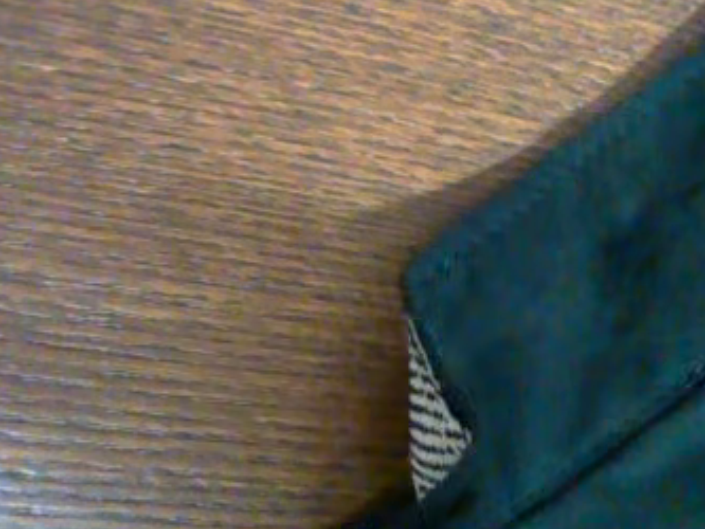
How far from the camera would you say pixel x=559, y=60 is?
108 mm
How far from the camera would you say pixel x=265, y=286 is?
103 mm
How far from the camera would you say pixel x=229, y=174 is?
103 mm
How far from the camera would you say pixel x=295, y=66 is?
104 mm
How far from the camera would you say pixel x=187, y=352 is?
101 mm
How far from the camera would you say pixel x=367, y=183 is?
105 mm
